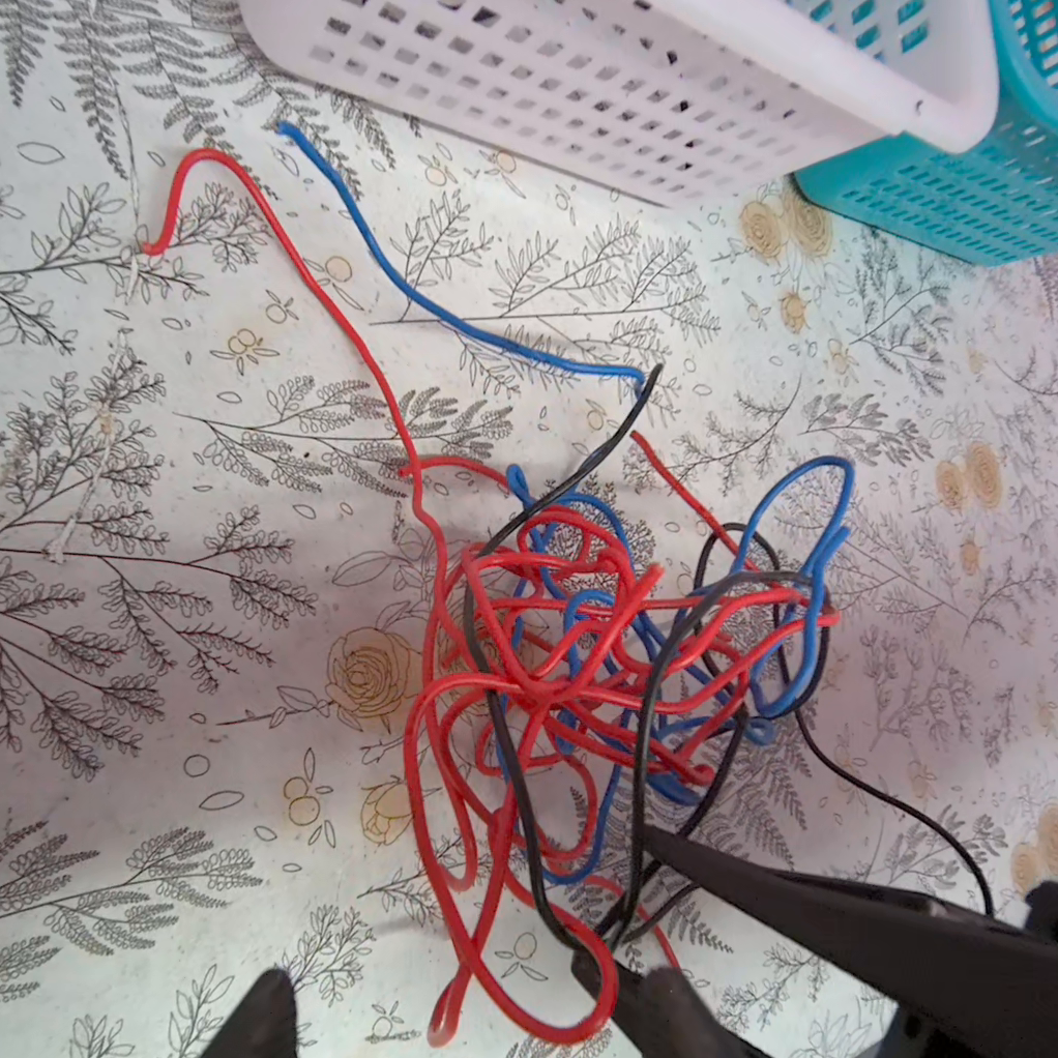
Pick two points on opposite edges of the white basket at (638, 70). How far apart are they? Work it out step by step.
True span: about 22.3 cm
Edges: (312, 79), (996, 79)
Apparent span = 996 - 312 = 684 px
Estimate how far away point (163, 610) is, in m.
0.19
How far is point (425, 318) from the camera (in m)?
0.24
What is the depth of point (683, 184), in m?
0.27
